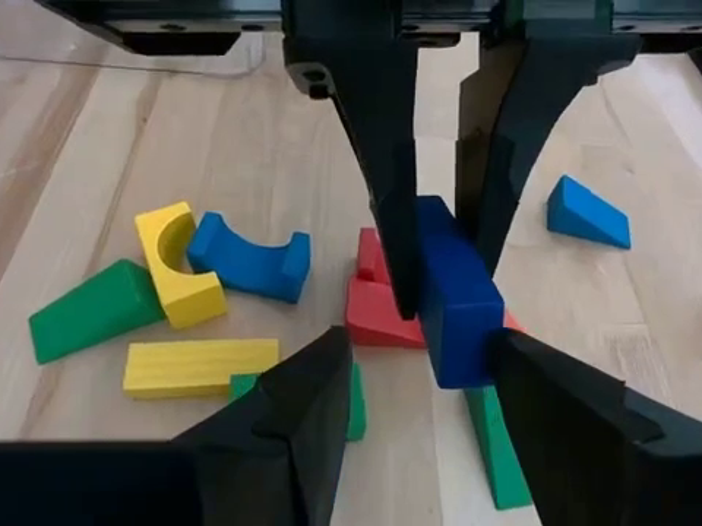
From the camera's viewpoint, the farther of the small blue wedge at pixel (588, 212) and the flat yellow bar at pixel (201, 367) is the small blue wedge.
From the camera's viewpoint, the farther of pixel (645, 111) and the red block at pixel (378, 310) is pixel (645, 111).
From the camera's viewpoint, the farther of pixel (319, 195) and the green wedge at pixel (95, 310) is pixel (319, 195).
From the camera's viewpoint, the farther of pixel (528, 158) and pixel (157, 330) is pixel (157, 330).
